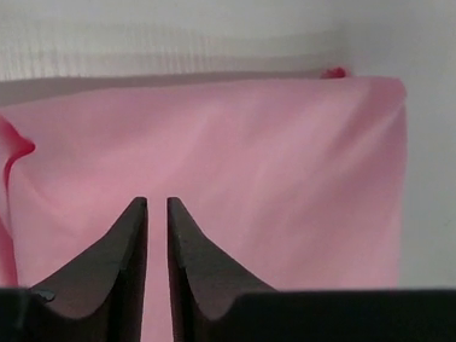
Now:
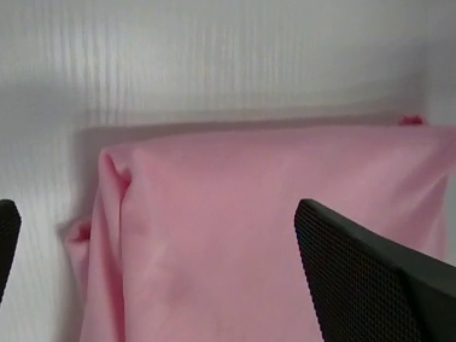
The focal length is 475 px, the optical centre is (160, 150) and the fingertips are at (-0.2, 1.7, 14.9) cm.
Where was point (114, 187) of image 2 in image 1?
out of view
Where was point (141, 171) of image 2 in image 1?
[34, 130]
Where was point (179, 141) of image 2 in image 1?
[76, 97]
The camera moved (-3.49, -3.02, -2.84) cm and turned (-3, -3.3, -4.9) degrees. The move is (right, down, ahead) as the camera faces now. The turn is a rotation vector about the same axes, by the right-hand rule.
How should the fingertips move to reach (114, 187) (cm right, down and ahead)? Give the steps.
Same point in image 1: out of view, so can't triangulate
Depth ~ 21.1 cm
Right of the camera = (x - centre x) * depth / focal length = (114 - 160) * 21.1 / 475 = -2.0 cm
Down from the camera = (y - centre y) * depth / focal length = (187 - 150) * 21.1 / 475 = 1.6 cm
From the fingertips = (right, down, depth) - fingertips = (-2.0, 1.6, 21.1) - (-0.2, 1.7, 14.9) = (-1.8, -0.1, 6.2) cm
If I closed now, would that point be between the fingertips? no
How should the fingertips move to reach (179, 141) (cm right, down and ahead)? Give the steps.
Same point in image 1: (76, 97)
Lens distortion: small
Without the rotation = (76, 97) rotated by (3, 3.3, 4.9) degrees = (109, 66)
Parallax in y = 66 - 141 = -75 px
Pixels from centre = 66 - 150 = -84 px
Depth = (focal length * move down - pixels from centre * move ahead) / parallax = (475 * (-3.02) - (-84) * (-2.84)) / (-75) = (-1434.5 - 238.56) / (-75) = -1673.06 / (-75) = 22.3 cm
Right of the camera = (x - centre x) * depth / focal length = (179 - 160) * 22.3 / 475 = 0.9 cm
Down from the camera = (y - centre y) * depth / focal length = (141 - 150) * 22.3 / 475 = -0.4 cm
From the fingertips = (right, down, depth) - fingertips = (0.9, -0.4, 22.3) - (-0.2, 1.7, 14.9) = (1.1, -2.1, 7.4) cm
If I closed now, would that point be between the fingertips? no
